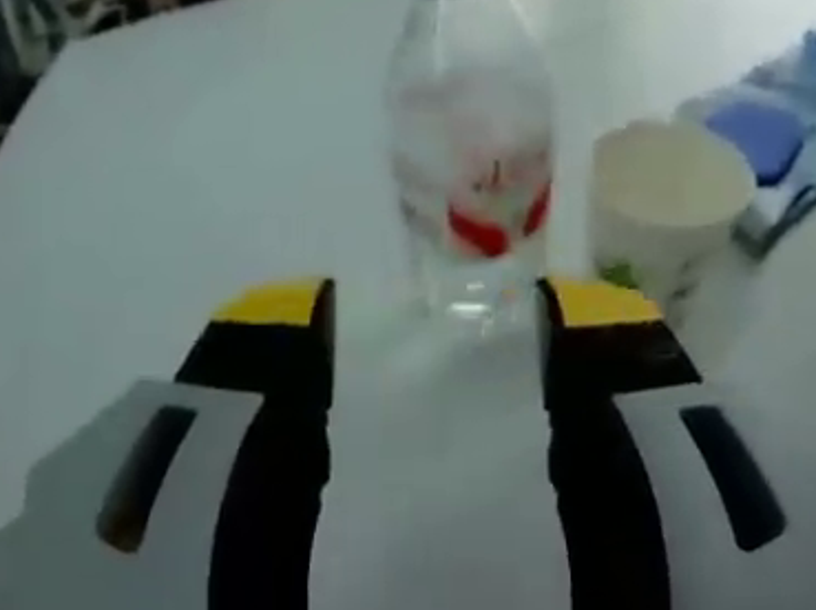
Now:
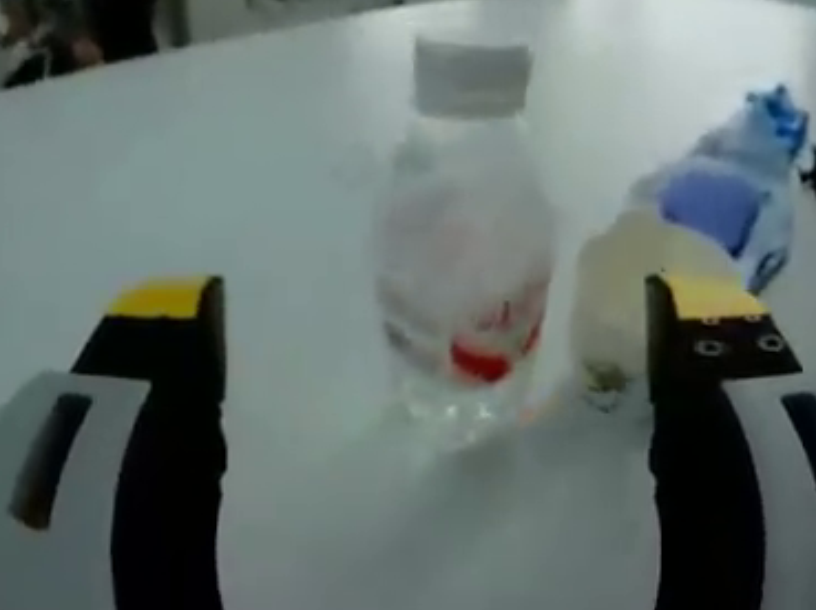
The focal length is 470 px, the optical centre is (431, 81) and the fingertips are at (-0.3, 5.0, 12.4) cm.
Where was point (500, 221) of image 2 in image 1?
[494, 84]
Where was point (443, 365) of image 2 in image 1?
[444, 233]
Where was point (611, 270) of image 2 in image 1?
[632, 171]
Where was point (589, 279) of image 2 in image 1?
[605, 176]
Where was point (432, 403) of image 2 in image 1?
[442, 286]
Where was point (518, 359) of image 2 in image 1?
[520, 235]
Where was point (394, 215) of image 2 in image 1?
[404, 86]
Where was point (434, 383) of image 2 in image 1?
[440, 258]
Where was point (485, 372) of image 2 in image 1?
[485, 244]
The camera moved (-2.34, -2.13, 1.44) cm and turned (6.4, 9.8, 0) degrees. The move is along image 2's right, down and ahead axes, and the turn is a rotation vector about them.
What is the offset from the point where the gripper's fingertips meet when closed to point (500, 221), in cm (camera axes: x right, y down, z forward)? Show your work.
Same point in image 1: (494, 84)
Lens distortion: small
With the camera's turn undone = (494, 84) rotated by (-6.4, -9.8, 0) degrees = (413, 137)
Shift in x = 413 − 500 = -87 px
Pixels from centre = 413 − 431 = -18 px
Depth = (focal length × move right − pixels from centre × move ahead) / shift = (470 × (-2.34) − (-18) × 1.44) / (-87) = (-1099.8 − (-25.92)) / (-87) = -1073.88 / (-87) = 12.3 cm
Right of the camera ≈ 1.9 cm
Down from the camera ≈ 3.8 cm
Offset = (right, down, depth) − fingertips = (1.9, 3.8, 12.3) − (-0.3, 5.0, 12.4) = (2.2, -1.2, -0.1) cm
Between the fingers? maybe
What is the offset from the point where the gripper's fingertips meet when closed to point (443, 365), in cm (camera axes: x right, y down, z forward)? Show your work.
Same point in image 1: (444, 233)
Lens distortion: significant, but it mostly cancels in the depth
With the camera's turn undone = (444, 233) rotated by (-6.4, -9.8, 0) degrees = (362, 295)
Shift in x = 362 − 443 = -81 px
Pixels from centre = 362 − 431 = -69 px
Depth = (focal length × move right − pixels from centre × move ahead) / shift = (470 × (-2.34) − (-69) × 1.44) / (-81) = (-1099.8 − (-99.36)) / (-81) = -1000.44 / (-81) = 12.4 cm
Right of the camera ≈ 0.4 cm
Down from the camera ≈ 8.7 cm
Offset = (right, down, depth) − fingertips = (0.4, 8.7, 12.4) − (-0.3, 5.0, 12.4) = (0.7, 3.7, 0.0) cm
Between the fingers? no
